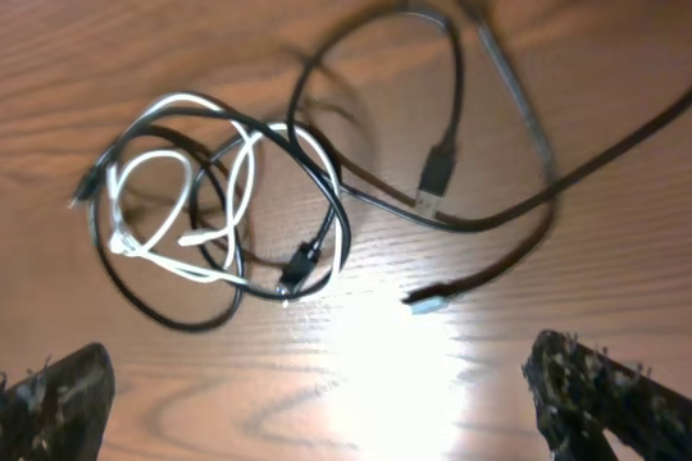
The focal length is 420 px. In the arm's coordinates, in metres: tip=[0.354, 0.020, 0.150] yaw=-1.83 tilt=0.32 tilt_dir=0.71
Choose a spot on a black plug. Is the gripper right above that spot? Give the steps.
Black plug: at (300, 268)
Going straight down, the gripper lands at: (383, 222)
Error right in the picture ≈ -0.050 m
Error up in the picture ≈ -0.033 m
Picture right, in the arm's axes = (cos(yaw), sin(yaw)) = (cos(-1.83), sin(-1.83)) = (-0.256, -0.967)
Picture up, in the arm's axes = (-sin(yaw), cos(yaw)) = (0.967, -0.256)
Move = error right * picture right + error up * picture up = -0.050 * (-0.256, -0.967) + (-0.033) * (0.967, -0.256) = (-0.019, 0.057) m
Goal = tip + move = (0.354, 0.020) + (-0.019, 0.057) = (0.335, 0.077) m
Distance to move = sqrt((-0.019)^2 + 0.057^2) = 0.060 m
Lined up (within 0.02 m)? 0.060 >= 0.02, so no
